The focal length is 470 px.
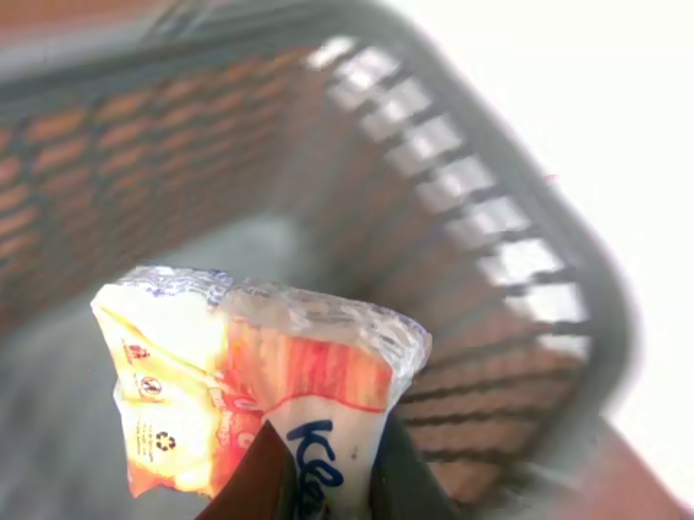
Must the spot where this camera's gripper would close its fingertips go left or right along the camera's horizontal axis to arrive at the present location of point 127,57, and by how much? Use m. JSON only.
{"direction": "left", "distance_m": 0.106}

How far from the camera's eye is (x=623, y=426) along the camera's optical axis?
0.598 metres

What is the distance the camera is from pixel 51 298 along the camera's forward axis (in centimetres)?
35.2

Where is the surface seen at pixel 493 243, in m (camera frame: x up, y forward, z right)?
(0.011, 0.327, 0.100)

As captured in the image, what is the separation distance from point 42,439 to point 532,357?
36.0 cm

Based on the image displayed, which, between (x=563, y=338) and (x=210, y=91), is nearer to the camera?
(x=210, y=91)

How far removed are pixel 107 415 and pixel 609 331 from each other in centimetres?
36.6

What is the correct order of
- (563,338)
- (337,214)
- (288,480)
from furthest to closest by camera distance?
1. (337,214)
2. (563,338)
3. (288,480)

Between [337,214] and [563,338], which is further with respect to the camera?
[337,214]

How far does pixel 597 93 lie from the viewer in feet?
1.365

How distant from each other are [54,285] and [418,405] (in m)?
0.298

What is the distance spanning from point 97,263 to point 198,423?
0.996ft

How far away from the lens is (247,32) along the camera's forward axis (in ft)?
0.874

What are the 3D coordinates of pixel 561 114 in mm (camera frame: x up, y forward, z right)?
(134, 441, 197)

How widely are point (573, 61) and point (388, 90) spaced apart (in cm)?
19.7

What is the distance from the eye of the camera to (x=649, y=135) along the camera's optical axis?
16.51 inches

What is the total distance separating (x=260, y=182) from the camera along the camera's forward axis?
1.343 feet

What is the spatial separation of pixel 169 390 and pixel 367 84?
0.267 metres

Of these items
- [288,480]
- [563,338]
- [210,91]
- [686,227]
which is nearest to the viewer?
[288,480]

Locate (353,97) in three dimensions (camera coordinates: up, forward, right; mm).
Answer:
(112, 325, 4)

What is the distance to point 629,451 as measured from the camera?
1.952 feet

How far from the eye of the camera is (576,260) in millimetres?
304

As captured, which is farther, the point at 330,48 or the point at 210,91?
the point at 330,48

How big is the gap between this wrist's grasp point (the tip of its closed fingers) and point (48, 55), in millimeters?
215

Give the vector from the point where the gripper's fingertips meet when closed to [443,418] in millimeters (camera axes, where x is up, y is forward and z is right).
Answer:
(-84, 257, 76)

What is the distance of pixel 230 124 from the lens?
31.8 centimetres

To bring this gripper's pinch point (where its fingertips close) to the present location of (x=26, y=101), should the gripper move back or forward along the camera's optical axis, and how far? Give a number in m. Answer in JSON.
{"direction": "forward", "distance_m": 0.112}
